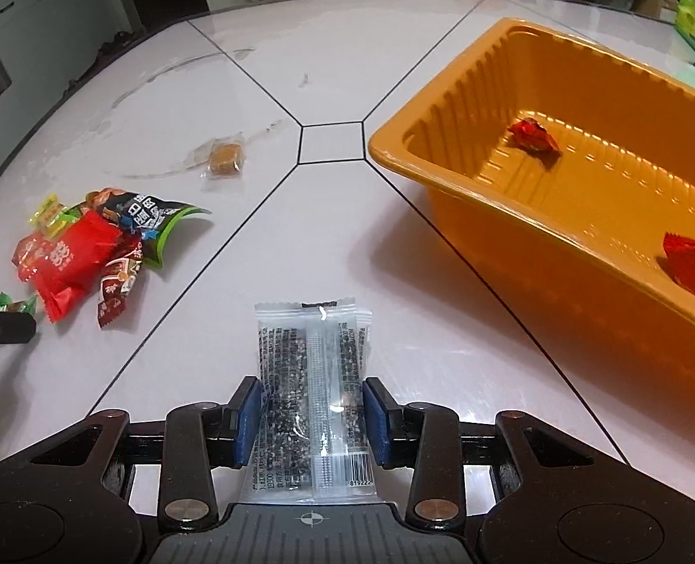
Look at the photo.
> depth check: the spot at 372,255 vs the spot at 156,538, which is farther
The spot at 372,255, I'd say.
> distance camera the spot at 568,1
Somewhere near 46.6 centimetres.
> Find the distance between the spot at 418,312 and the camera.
It's about 20.4 centimetres away.
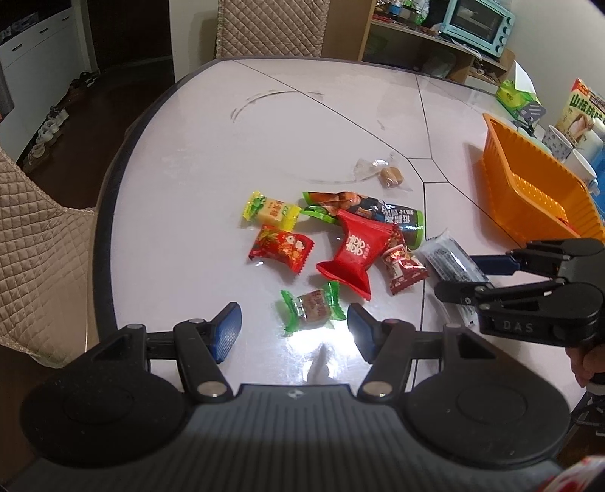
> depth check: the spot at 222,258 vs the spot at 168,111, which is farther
The spot at 168,111, I'd say.
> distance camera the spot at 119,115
Somewhere near 153.1 centimetres.
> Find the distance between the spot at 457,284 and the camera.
It's about 19.0 centimetres away.
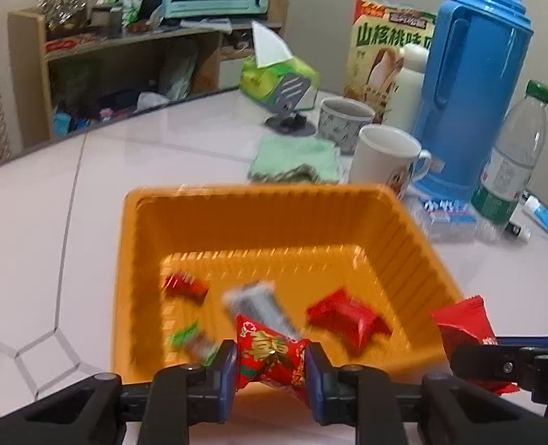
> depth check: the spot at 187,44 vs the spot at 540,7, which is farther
The spot at 187,44, I'd say.
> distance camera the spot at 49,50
Somewhere near 80.4 centimetres.
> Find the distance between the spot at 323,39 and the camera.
It's about 126.4 centimetres away.
